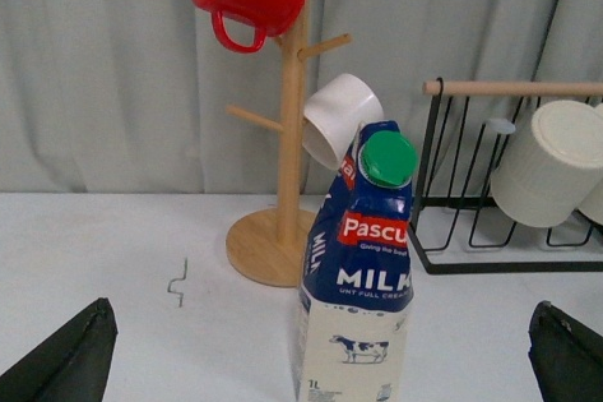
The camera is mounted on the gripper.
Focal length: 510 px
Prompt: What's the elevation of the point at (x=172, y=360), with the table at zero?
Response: It's 0.0 centimeters up.

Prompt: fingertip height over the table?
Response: The tips are 26.1 centimeters up.

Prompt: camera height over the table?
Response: The camera is at 33.2 centimeters.

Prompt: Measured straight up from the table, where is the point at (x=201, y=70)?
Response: It's 16.8 centimeters up.

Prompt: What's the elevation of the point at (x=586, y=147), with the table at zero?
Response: It's 15.1 centimeters up.

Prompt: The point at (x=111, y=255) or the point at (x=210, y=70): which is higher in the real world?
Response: It's the point at (x=210, y=70).

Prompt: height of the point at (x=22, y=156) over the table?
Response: Its height is 5.9 centimeters.

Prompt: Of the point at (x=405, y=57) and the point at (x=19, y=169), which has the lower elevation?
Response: It's the point at (x=19, y=169).

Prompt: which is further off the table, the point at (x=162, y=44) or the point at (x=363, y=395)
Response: It's the point at (x=162, y=44).

